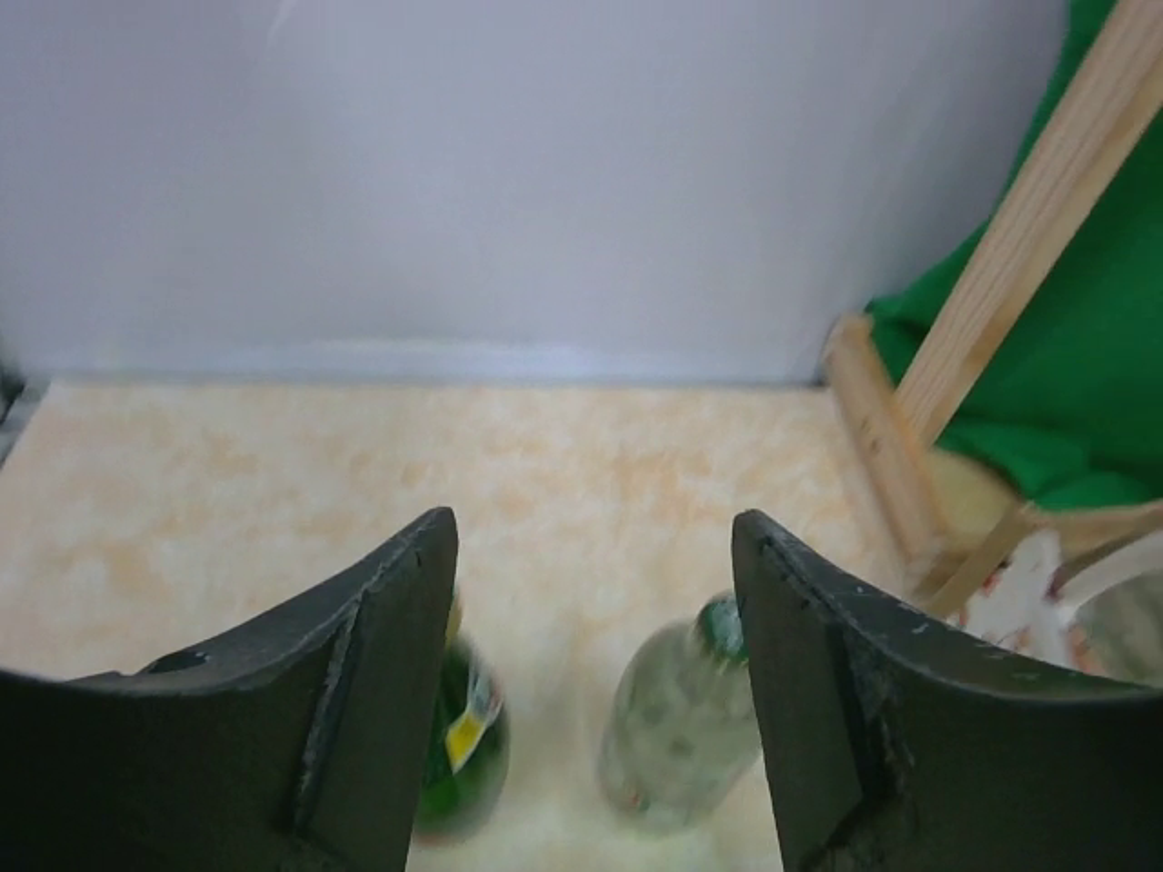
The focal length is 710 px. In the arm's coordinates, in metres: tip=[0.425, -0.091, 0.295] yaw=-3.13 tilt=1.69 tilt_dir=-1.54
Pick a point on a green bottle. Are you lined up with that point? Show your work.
Green bottle: at (462, 747)
Where the gripper would land if lowered vertically: below the image
Error right in the image ≈ -0.033 m
Error up in the image ≈ 0.017 m
Image right, in the arm's axes = (cos(yaw), sin(yaw)) = (cos(-3.13), sin(-3.13)) = (-1.000, -0.012)
Image up, in the arm's axes = (-sin(yaw), cos(yaw)) = (0.012, -1.000)
Move = error right * image right + error up * image up = -0.033 * (-1.000, -0.012) + 0.017 * (0.012, -1.000) = (0.033, -0.017) m
Target = tip + move = (0.425, -0.091) + (0.033, -0.017) = (0.458, -0.108) m
Distance to move = sqrt(0.033^2 + (-0.017)^2) = 0.037 m
Lined up (within 0.02 m)? 0.037 >= 0.02, so no
